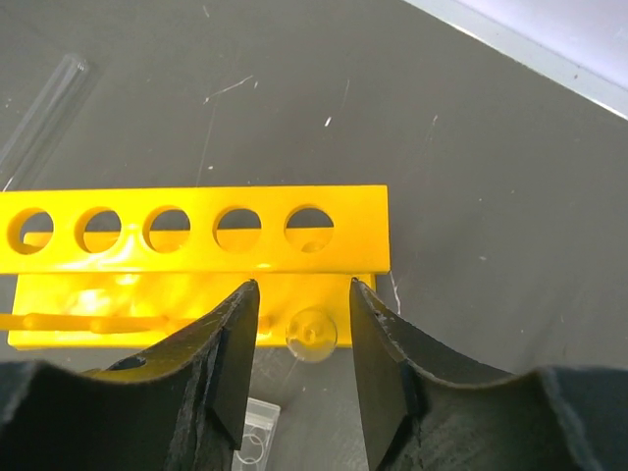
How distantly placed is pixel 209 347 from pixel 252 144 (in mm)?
213

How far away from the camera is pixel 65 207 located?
0.577ft

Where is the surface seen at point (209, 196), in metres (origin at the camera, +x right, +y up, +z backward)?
(-0.047, 0.019, -0.175)

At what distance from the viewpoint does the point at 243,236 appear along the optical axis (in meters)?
0.231

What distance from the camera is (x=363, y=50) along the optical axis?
0.289 metres

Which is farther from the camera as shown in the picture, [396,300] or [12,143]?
[12,143]

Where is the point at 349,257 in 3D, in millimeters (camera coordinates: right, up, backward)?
(15, -8, -165)

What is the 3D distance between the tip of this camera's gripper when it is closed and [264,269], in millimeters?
26

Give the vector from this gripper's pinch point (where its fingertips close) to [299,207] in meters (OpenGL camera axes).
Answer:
(-0.003, 0.034, -0.024)

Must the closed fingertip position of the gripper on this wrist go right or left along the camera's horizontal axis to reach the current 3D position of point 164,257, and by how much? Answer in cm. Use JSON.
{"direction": "left", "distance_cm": 6.2}

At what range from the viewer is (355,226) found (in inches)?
6.62

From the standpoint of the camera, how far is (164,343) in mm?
88

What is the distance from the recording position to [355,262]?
0.541 feet

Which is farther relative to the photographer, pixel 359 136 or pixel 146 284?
pixel 359 136

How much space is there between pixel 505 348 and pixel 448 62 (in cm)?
20.7

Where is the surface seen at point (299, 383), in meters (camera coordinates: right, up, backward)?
(-0.009, -0.091, -0.242)

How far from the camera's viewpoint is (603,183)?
26.1 centimetres

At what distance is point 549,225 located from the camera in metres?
0.257

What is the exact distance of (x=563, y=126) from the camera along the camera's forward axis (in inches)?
10.66

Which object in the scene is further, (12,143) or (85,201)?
(12,143)

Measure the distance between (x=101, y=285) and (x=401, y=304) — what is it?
0.634 ft

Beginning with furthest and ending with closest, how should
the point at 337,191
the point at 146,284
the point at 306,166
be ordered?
the point at 306,166 → the point at 146,284 → the point at 337,191

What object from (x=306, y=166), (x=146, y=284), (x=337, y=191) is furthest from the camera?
(x=306, y=166)

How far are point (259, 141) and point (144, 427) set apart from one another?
24.4 centimetres

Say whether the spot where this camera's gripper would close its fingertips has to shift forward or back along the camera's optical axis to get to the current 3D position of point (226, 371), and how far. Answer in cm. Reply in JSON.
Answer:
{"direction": "back", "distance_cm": 5.6}

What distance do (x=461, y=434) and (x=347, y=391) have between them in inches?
7.95

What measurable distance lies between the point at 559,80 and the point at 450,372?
0.979 feet
